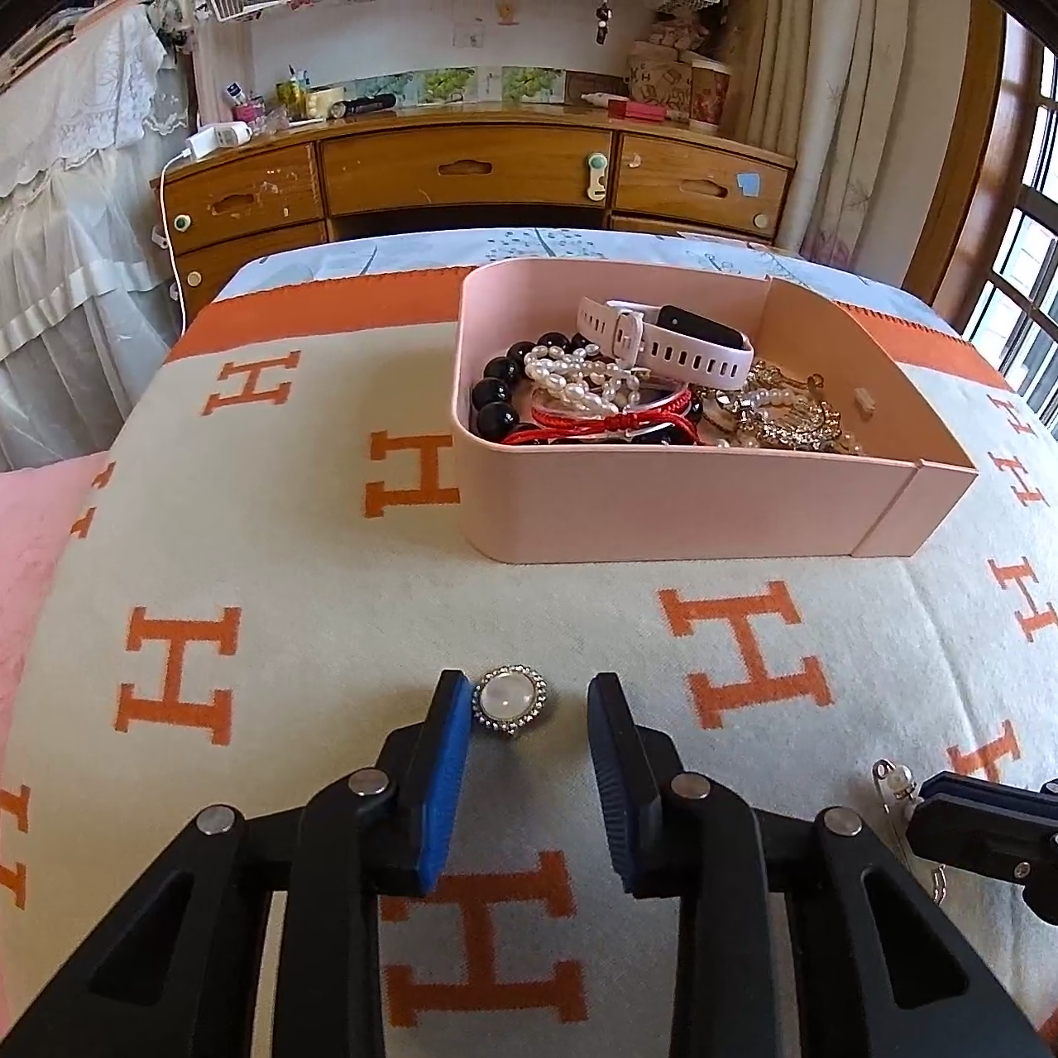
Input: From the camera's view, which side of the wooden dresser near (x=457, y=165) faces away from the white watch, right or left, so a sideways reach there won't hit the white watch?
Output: Left.
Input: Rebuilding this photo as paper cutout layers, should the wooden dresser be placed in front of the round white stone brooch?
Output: No.
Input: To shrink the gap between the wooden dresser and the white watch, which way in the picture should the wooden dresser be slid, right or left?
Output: Right.
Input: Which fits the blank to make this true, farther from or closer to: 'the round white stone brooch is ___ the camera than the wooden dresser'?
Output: Closer to.
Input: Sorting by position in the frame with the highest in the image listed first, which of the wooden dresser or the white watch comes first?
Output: The wooden dresser.
